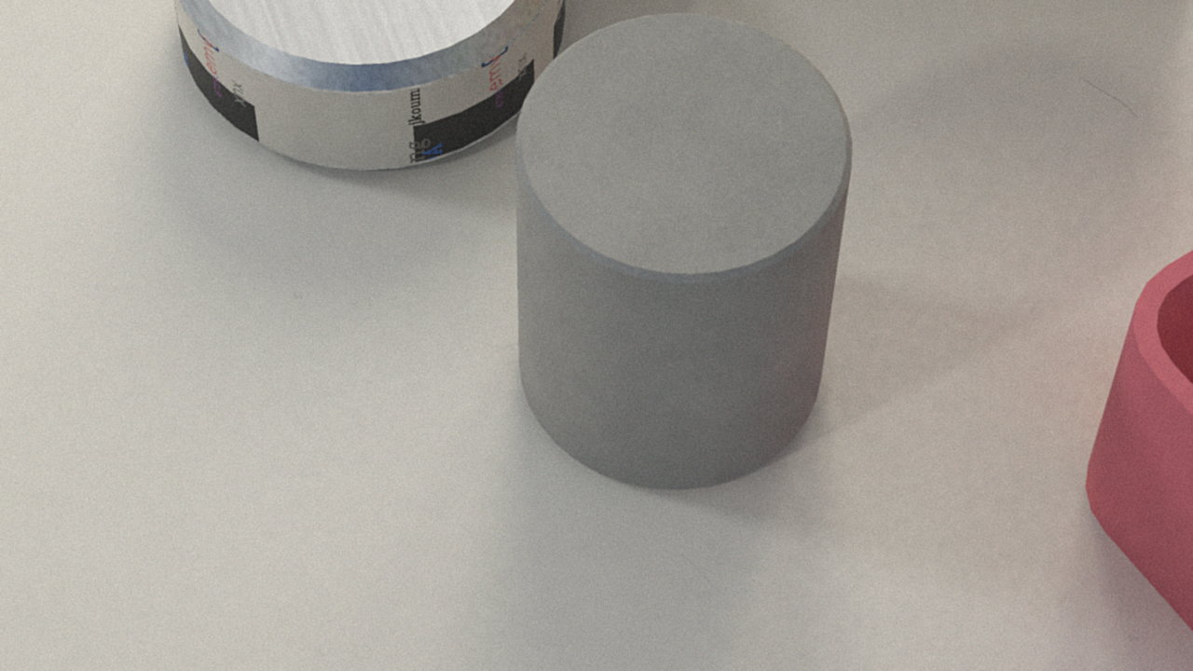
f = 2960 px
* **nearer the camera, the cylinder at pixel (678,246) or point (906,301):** the cylinder at pixel (678,246)
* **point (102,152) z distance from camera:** 63.7 cm
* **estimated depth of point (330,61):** 60.7 cm
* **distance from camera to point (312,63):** 60.7 cm
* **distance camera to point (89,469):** 59.3 cm
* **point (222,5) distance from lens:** 61.4 cm
